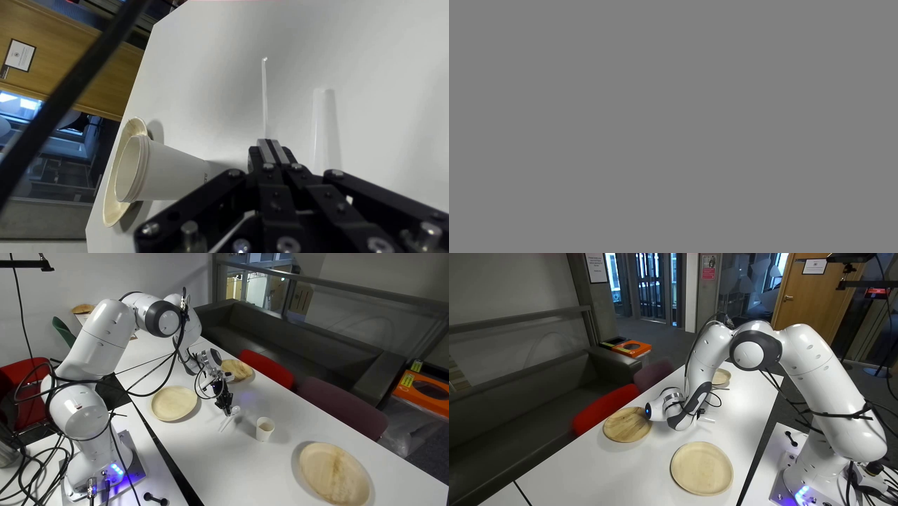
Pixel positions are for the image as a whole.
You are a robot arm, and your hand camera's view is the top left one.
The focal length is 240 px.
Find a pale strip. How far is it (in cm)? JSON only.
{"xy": [321, 130], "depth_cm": 20.2}
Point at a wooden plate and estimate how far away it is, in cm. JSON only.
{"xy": [111, 207], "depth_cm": 56.8}
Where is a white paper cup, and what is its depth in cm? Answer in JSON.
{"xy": [172, 172], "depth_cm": 27.2}
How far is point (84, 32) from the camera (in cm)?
296.7
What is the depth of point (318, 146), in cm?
20.0
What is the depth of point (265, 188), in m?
0.101
